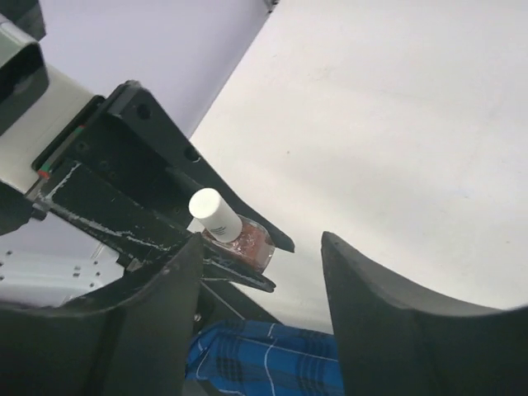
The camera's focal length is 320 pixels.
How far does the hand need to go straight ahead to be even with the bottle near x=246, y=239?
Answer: 12 mm
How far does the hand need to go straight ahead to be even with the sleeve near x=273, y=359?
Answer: 32 mm
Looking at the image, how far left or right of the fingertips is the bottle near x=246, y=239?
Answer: 9 mm left
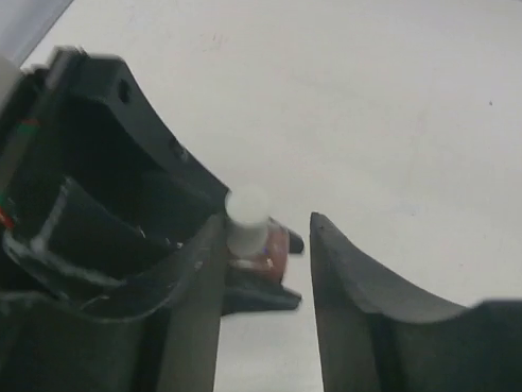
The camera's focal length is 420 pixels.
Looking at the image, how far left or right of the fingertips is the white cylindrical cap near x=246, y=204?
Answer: 7 mm left
